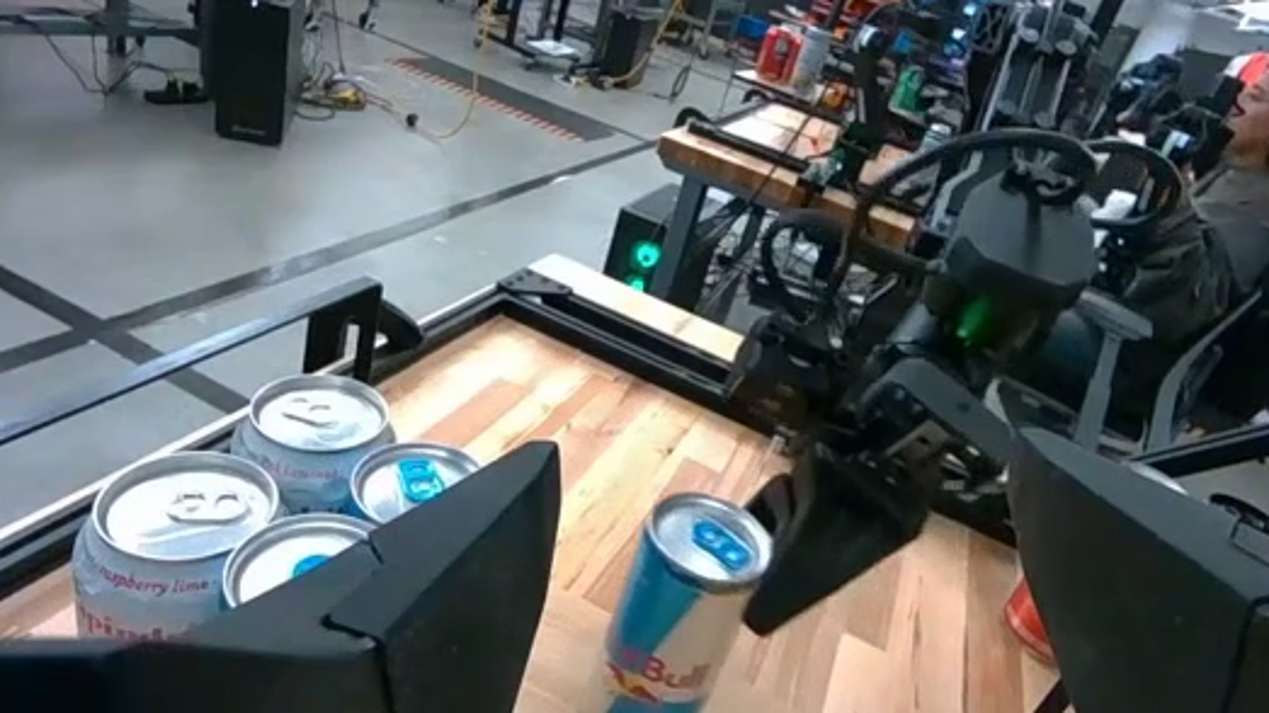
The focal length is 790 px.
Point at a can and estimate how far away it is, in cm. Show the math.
Location: (188, 503)
Opposite edges: (76, 545), (238, 545)
Size in pixels = 238 - 76 = 162 px
Physical size ≈ 5.0 cm
Depth = focal length * physical size / size in pixels = 790 * 5.0 / 162 = 24.4 cm
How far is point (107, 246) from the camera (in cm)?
227.2
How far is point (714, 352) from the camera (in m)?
0.84
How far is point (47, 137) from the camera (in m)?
2.75
